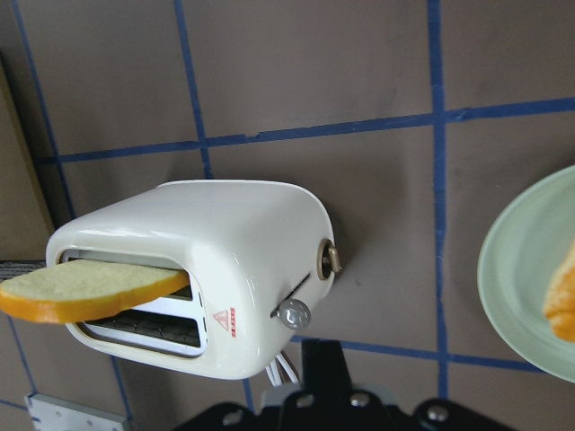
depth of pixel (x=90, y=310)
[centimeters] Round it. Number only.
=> 26
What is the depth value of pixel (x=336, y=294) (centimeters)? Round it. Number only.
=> 45
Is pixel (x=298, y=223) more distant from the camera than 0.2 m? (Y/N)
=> Y
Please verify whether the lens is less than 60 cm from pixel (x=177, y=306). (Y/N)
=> Y
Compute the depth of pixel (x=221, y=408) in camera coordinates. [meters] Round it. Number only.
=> 0.11
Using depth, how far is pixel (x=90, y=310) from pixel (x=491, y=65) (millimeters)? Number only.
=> 341
